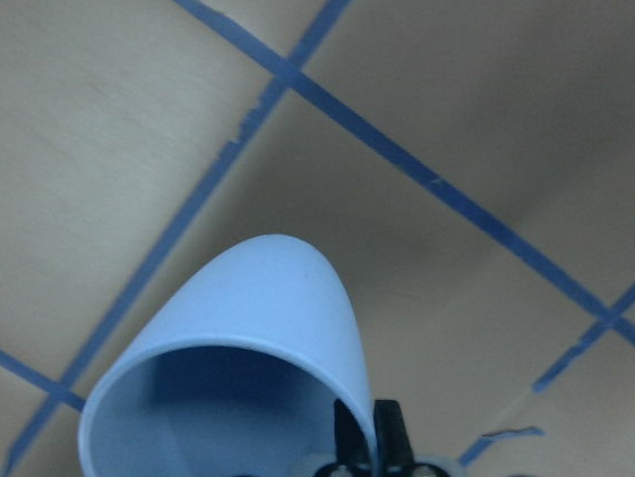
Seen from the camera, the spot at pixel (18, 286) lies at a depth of 29.1 centimetres.
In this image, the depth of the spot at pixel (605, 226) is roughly 28.8 centimetres.
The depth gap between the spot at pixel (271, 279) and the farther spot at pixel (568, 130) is 10.0 centimetres.
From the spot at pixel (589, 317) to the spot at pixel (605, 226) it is 5.6 centimetres.
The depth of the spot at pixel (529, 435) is 32.9 centimetres.
